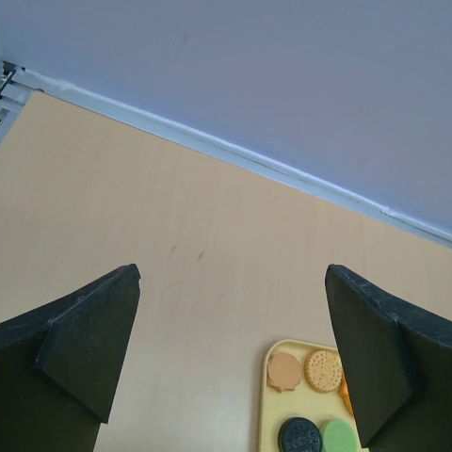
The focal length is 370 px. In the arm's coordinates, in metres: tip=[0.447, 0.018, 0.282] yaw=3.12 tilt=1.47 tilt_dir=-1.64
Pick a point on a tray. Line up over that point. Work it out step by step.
Tray: at (303, 402)
Going straight down, the gripper lands at: (132, 383)
Offset right in the image ≈ 0.190 m
Offset up in the image ≈ -0.008 m
Image right, in the arm's axes = (cos(yaw), sin(yaw)) = (cos(3.12), sin(3.12)) = (-1.000, 0.022)
Image up, in the arm's axes = (-sin(yaw), cos(yaw)) = (-0.022, -1.000)
Move = offset right · image right + offset up · image up = 0.190 · (-1.000, 0.022) + (-0.008) · (-0.022, -1.000) = (-0.190, 0.012) m
New position = tip + move = (0.447, 0.018) + (-0.190, 0.012) = (0.257, 0.030) m
Length of the move = √((-0.190)² + 0.012²) = 0.190 m
Already lined up (within 0.02 m)? 0.190 ≥ 0.02, so no
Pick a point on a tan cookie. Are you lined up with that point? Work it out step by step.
Tan cookie: at (322, 364)
Going straight down, the gripper lands at: (132, 383)
Offset right in the image ≈ 0.214 m
Offset up in the image ≈ 0.034 m
Image right, in the arm's axes = (cos(yaw), sin(yaw)) = (cos(3.12), sin(3.12)) = (-1.000, 0.022)
Image up, in the arm's axes = (-sin(yaw), cos(yaw)) = (-0.022, -1.000)
Move = offset right · image right + offset up · image up = 0.214 · (-1.000, 0.022) + 0.034 · (-0.022, -1.000) = (-0.215, -0.029) m
New position = tip + move = (0.447, 0.018) + (-0.215, -0.029) = (0.232, -0.011) m
Length of the move = √((-0.215)² + (-0.029)²) = 0.217 m
Lined up (within 0.02 m)? 0.217 ≥ 0.02, so no
